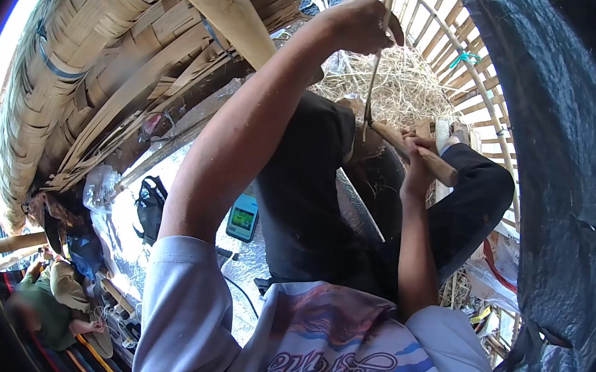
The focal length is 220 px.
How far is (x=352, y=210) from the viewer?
546 mm

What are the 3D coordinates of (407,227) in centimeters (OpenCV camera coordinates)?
(20.0, 7.9, 36.6)

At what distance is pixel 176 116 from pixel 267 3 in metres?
0.449

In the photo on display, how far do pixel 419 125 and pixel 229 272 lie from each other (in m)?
0.912

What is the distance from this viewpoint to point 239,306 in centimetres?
62.5

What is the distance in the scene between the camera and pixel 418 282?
1.089ft

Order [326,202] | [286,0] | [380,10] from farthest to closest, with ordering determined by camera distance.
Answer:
[286,0], [326,202], [380,10]

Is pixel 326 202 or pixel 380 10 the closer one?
pixel 380 10

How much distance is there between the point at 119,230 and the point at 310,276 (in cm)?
78.2

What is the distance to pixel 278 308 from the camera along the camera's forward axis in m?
0.289

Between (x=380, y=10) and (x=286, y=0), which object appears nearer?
(x=380, y=10)

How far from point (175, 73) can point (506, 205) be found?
0.822 meters

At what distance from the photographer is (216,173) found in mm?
181

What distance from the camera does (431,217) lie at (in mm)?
397

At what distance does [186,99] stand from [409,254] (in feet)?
2.442

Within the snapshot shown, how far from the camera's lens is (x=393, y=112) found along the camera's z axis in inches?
38.34

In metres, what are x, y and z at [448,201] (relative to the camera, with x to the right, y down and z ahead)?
(0.324, 0.038, 0.395)

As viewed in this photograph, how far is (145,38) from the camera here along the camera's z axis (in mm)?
343

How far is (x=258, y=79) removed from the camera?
0.554 feet

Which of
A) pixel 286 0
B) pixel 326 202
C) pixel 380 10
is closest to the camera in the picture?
pixel 380 10

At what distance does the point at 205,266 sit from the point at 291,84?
0.581 feet

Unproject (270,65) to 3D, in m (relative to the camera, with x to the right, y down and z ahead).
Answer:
(-0.025, -0.102, 0.167)
